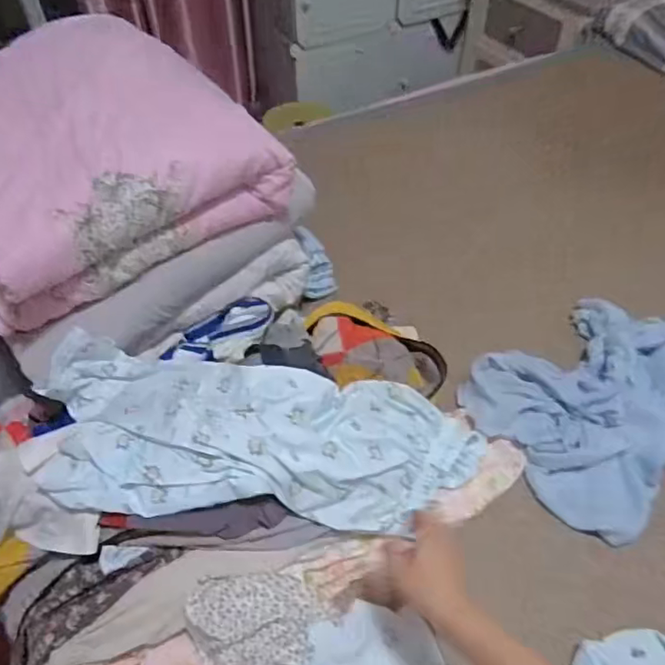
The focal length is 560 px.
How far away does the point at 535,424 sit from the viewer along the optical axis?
776 mm

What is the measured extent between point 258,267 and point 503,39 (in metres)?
1.71

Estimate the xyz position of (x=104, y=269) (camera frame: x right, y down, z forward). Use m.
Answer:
(-0.288, -0.076, 0.692)

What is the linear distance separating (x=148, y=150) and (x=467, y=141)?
1338 millimetres

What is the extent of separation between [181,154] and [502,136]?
133.5cm

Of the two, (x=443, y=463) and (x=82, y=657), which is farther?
(x=443, y=463)

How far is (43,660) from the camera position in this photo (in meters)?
0.56

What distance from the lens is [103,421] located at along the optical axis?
634 mm

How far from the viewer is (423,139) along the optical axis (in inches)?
73.94

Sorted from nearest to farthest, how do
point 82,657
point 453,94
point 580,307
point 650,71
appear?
point 82,657
point 580,307
point 650,71
point 453,94

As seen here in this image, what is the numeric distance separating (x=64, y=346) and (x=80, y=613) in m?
0.32

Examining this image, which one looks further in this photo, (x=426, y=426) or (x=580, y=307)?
(x=580, y=307)

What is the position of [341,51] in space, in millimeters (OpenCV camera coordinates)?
(17, -961, 2082)

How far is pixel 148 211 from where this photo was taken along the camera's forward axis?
2.270 feet

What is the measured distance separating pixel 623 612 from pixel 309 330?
0.52m

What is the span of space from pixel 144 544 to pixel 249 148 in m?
0.52

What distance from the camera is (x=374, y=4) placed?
6.946 ft

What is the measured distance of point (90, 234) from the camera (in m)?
0.66

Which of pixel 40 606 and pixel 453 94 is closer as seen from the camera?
pixel 40 606

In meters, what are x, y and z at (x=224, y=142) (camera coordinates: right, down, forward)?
(-0.147, -0.246, 0.766)

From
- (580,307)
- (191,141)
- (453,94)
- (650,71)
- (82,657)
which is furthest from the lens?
(453,94)

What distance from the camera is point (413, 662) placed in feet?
1.88

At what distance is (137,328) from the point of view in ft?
2.45
